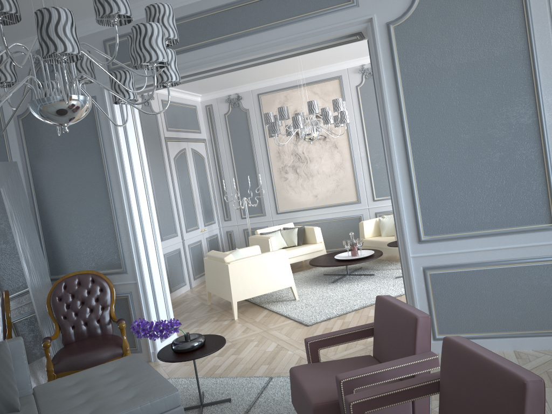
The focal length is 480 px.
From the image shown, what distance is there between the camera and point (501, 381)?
4.84 ft

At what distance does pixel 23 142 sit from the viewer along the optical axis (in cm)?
406

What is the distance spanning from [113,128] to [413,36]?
2.34 m

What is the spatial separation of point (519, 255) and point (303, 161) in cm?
436

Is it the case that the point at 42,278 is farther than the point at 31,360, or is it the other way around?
the point at 42,278

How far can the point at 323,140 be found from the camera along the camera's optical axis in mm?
6954

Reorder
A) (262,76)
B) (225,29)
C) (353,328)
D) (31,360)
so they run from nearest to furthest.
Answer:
1. (353,328)
2. (225,29)
3. (31,360)
4. (262,76)

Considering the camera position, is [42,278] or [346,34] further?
[42,278]

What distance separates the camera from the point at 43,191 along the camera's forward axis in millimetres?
4060

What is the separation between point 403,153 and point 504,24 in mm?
955

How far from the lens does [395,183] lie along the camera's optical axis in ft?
10.3

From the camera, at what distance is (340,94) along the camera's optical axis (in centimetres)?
681

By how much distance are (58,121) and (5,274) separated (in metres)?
2.36

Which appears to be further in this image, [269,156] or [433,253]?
[269,156]

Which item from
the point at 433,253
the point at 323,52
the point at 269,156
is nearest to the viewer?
the point at 433,253

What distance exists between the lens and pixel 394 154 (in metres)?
3.12

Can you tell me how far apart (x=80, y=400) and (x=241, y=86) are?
5510mm

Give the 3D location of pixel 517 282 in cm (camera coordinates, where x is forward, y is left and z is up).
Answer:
(297, -150, -52)

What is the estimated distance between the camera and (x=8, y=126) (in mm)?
4015

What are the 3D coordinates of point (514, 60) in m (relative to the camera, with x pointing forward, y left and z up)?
(2.86, -1.43, 0.83)

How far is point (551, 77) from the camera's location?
9.21 feet

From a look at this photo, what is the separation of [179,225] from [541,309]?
4.56 metres

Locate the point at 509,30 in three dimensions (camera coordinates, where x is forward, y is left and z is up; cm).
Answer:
(285, -139, 100)
